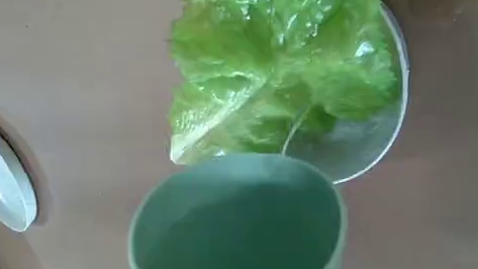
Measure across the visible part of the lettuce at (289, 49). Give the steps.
True size ≈ 11.0 cm
Endpoints: (170, 49), (399, 49)
Size in the image = 399 - 170 = 229 px
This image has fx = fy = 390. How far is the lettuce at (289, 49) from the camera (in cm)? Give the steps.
Depth = focal length · true size / size in the image = 390 · 11.0 / 229 = 18.7 cm
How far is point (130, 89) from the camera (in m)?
0.35
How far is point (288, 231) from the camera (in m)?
0.15
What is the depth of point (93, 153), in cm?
42.8
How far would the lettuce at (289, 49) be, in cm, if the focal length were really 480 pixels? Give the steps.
Depth = focal length · true size / size in the image = 480 · 11.0 / 229 = 23.1 cm
